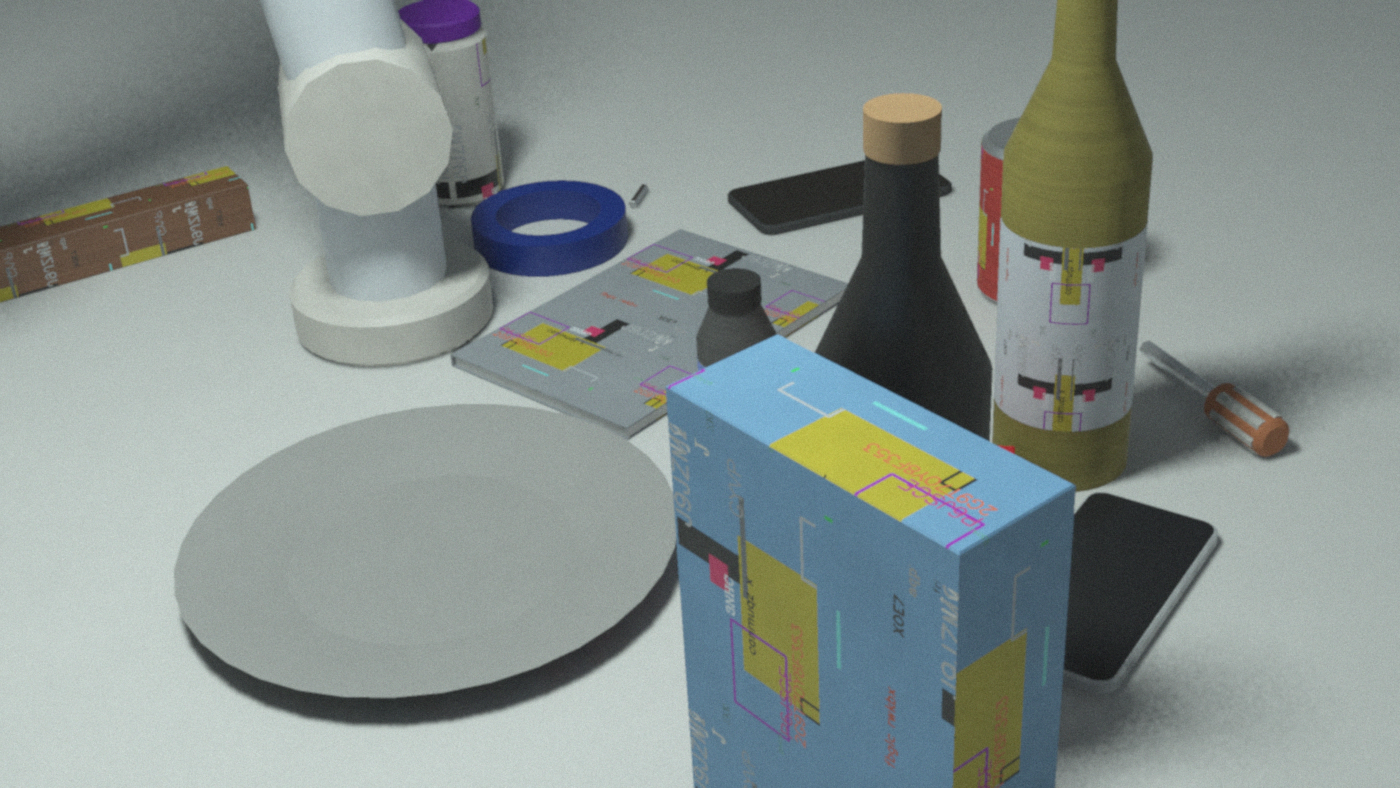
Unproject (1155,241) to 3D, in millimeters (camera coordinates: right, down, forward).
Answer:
(319, -107, 1238)

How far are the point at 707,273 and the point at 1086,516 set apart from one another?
1.199ft

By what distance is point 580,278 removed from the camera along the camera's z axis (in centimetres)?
123.4

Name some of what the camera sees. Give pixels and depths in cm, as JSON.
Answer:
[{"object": "jar", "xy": [461, 96], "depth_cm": 129.8}]

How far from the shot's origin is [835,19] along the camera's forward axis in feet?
5.49

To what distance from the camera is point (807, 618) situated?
66.3cm

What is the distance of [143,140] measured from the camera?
149.8 cm

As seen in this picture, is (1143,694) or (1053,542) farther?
(1143,694)

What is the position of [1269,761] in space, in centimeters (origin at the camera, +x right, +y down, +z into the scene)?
(25.4, 16.4, 78.9)

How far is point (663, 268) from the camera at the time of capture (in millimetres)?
1220

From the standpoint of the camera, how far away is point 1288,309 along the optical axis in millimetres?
1144

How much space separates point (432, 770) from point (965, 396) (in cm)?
30.4

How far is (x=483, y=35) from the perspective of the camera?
4.268 ft

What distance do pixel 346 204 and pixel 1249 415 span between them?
0.55 m

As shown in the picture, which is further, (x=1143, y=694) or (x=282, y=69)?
(x=282, y=69)

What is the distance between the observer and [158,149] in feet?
4.85

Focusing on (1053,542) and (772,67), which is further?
(772,67)

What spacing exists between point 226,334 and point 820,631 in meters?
0.66
